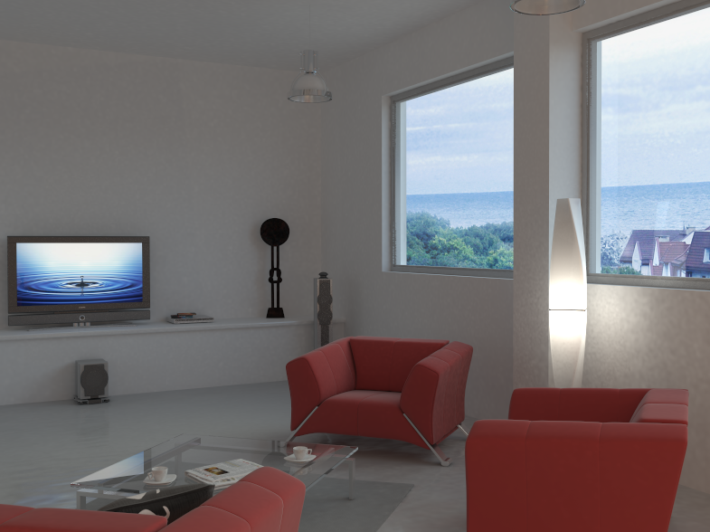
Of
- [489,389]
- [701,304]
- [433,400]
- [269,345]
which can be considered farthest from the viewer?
[269,345]

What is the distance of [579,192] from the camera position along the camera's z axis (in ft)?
18.9

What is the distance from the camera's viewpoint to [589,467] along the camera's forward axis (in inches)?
132

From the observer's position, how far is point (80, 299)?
8.12 metres

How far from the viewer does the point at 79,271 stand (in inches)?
319

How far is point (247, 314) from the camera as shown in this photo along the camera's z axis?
9.17 metres

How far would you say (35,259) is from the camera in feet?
26.0

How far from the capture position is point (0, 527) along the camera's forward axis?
216 cm

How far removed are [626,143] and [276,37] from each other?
12.5ft

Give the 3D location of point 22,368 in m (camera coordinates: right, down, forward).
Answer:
(-3.11, 0.96, 7.55)

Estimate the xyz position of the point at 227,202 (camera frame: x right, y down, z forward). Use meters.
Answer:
(-1.43, -0.72, 9.04)

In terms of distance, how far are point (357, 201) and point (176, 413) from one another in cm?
303

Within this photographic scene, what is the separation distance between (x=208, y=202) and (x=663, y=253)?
527cm

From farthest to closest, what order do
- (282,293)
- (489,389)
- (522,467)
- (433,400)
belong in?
(282,293), (489,389), (433,400), (522,467)

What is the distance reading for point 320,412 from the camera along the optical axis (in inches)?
223

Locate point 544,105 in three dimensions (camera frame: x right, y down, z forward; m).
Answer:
(1.35, -1.14, 5.67)

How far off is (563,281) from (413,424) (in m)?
1.38

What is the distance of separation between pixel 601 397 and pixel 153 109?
6090 mm

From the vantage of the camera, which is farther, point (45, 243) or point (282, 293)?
point (282, 293)

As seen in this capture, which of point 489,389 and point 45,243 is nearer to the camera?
point 489,389

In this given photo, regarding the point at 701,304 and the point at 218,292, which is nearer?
the point at 701,304

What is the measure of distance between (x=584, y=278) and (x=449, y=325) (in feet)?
7.00

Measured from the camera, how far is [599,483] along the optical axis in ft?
11.0
